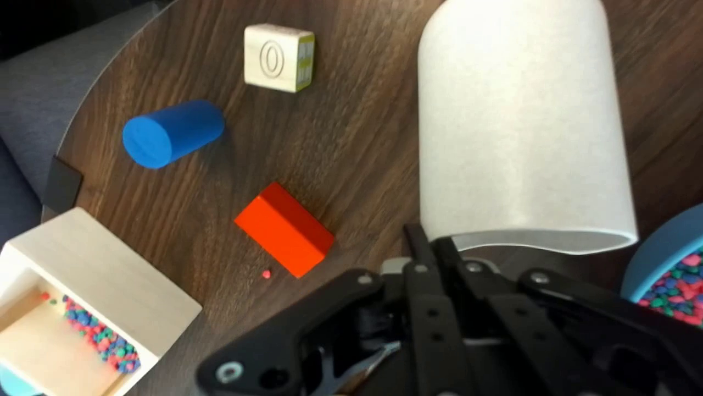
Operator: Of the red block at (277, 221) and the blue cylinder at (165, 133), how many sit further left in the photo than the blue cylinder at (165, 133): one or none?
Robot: None
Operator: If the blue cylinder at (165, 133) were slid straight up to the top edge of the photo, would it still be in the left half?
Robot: Yes
